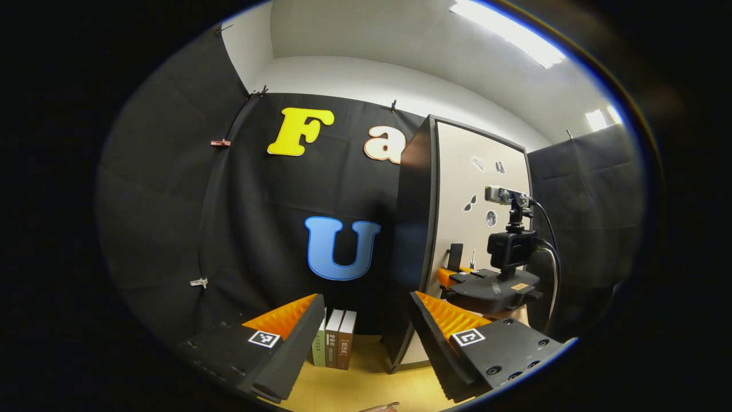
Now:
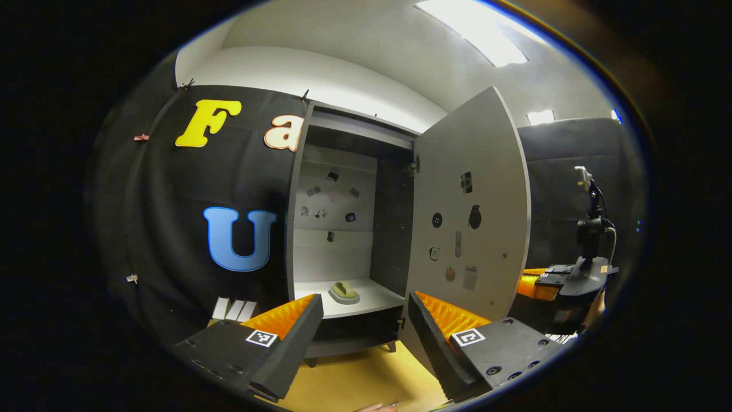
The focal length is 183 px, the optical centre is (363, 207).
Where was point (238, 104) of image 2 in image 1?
[329, 113]
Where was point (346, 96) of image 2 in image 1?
[430, 107]
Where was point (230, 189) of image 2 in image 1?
[334, 199]
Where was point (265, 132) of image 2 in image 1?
[364, 143]
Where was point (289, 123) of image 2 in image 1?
[386, 134]
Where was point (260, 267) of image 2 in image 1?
[359, 276]
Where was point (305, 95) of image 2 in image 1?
[393, 106]
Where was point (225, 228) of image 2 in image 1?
[327, 237]
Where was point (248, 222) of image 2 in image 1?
[352, 232]
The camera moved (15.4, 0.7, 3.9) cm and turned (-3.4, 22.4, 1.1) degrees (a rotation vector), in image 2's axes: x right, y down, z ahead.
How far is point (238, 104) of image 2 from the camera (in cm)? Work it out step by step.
Same point in image 1: (329, 113)
Lens distortion: too large to triangulate
Estimated depth ≈ 62.5 cm
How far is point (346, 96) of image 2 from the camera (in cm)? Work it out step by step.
Same point in image 1: (430, 107)
Lens distortion: too large to triangulate
Estimated depth ≈ 112.2 cm
